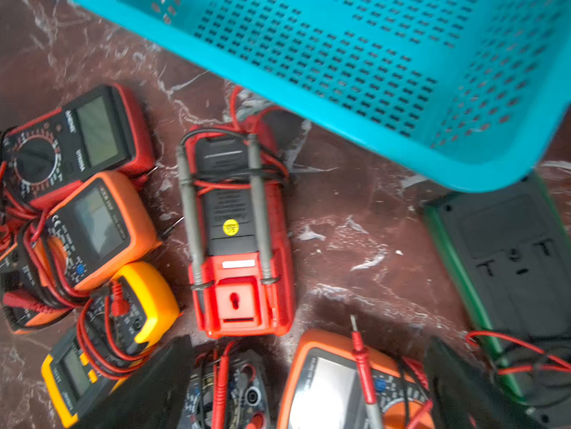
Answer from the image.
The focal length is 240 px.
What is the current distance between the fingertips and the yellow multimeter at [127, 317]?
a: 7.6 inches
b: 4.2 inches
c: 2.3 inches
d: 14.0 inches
a: 7.6 inches
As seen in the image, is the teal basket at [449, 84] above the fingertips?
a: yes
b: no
a: yes
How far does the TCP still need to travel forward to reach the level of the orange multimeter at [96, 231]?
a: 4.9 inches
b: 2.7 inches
a: 4.9 inches
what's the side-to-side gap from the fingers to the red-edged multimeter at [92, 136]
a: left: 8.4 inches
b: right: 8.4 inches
a: left: 8.4 inches
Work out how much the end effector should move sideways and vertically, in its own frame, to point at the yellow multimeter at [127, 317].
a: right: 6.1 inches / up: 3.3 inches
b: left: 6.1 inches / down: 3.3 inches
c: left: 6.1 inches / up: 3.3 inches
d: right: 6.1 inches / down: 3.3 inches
b: left: 6.1 inches / down: 3.3 inches
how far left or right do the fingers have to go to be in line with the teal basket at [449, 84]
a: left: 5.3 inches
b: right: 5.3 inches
b: right: 5.3 inches
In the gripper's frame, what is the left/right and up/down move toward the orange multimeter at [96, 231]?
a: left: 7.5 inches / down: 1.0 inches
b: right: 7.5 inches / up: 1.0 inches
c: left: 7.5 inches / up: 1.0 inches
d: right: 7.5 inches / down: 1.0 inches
a: left: 7.5 inches / down: 1.0 inches
